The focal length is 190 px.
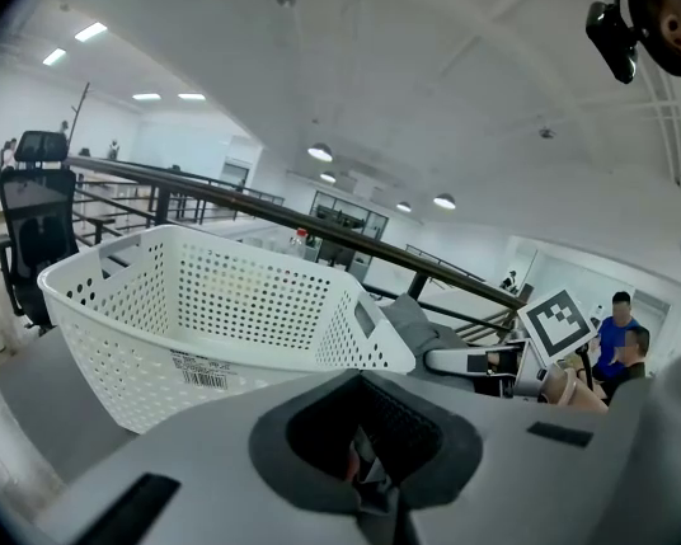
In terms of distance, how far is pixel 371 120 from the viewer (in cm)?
354.4

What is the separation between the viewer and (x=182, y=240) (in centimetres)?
28.7

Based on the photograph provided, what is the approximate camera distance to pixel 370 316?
0.265m

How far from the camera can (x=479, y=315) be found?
105.87 inches

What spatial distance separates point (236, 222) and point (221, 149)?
2.125 metres

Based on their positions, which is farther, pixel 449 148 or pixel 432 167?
pixel 432 167

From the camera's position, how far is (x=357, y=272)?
865.1 cm

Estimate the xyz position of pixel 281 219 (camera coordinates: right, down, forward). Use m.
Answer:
(-0.258, -0.232, 0.812)

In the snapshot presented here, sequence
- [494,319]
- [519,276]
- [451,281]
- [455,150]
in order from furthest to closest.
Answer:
[519,276]
[455,150]
[494,319]
[451,281]

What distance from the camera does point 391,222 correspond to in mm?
7043

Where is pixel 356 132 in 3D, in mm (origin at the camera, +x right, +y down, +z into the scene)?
(336, -3460, 4146)

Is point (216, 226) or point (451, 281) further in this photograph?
point (216, 226)

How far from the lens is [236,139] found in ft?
14.263

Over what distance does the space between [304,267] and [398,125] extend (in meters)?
4.595

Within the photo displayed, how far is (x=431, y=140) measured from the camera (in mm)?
3475

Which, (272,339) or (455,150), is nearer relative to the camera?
(272,339)

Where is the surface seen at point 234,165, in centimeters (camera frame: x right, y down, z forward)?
(-310.8, -307.4, 486.1)

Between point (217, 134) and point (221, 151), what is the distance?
52.7 centimetres

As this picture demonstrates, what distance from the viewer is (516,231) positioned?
3.208 meters

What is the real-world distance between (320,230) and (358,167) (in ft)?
19.371

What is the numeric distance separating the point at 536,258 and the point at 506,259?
1.253 meters

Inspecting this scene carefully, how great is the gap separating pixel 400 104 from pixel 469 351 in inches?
170.40

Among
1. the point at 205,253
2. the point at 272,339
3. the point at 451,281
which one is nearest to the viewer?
the point at 205,253
